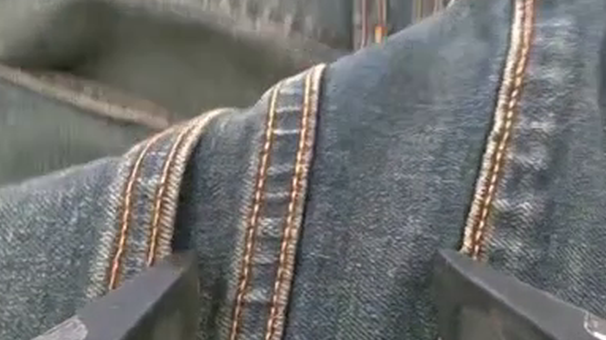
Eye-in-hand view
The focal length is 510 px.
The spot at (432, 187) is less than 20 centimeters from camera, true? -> yes
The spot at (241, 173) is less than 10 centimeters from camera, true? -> no
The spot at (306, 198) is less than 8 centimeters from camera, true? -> no
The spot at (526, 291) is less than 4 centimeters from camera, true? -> no
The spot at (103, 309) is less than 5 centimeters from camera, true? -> no
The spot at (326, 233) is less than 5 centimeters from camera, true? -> no
